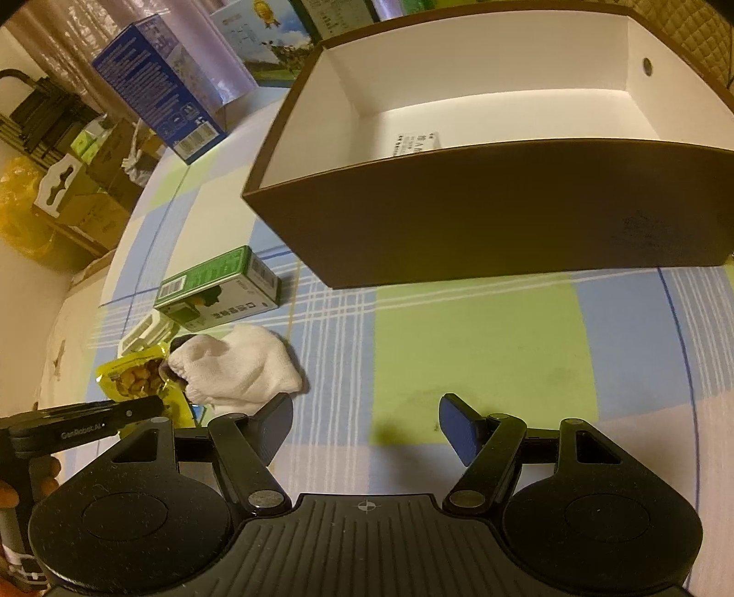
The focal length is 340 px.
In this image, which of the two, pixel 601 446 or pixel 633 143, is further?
pixel 633 143

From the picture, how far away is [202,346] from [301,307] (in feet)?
0.294

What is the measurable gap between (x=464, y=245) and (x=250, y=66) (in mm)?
606

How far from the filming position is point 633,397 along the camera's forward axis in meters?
0.165

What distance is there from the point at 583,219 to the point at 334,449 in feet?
0.710

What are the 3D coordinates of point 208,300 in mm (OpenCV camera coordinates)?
(-140, -16, 281)

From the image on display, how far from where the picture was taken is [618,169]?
12.2cm

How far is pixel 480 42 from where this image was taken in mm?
255

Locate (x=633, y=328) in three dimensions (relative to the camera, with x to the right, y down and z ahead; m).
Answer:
(0.180, 0.007, 0.182)

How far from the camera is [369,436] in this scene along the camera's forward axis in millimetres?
222

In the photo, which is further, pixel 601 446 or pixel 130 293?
pixel 130 293

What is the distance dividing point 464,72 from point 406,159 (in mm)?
262

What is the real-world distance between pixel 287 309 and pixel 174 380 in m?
0.121

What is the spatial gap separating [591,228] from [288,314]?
0.240 metres

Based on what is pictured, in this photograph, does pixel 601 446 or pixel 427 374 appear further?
pixel 427 374

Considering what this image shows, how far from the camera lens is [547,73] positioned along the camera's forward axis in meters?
0.268

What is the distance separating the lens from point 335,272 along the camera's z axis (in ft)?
0.841

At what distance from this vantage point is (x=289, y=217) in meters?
0.198

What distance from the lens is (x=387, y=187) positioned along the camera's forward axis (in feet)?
0.543

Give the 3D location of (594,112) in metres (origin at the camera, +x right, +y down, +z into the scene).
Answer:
(0.241, -0.218, 0.256)

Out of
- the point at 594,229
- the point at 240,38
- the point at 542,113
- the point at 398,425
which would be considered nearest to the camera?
the point at 594,229

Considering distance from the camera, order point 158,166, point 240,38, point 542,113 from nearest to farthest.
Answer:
1. point 542,113
2. point 240,38
3. point 158,166

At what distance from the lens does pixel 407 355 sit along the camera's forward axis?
0.777 ft
